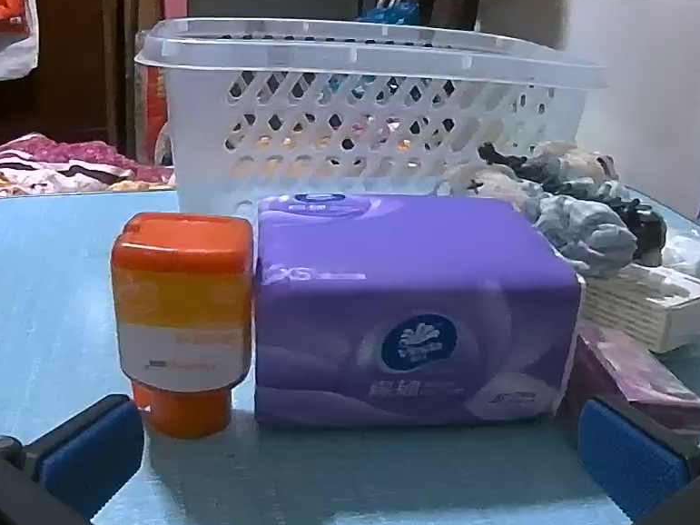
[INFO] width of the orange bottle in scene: 47 mm
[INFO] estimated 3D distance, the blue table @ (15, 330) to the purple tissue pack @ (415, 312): 204 mm
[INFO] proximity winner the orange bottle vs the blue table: the orange bottle
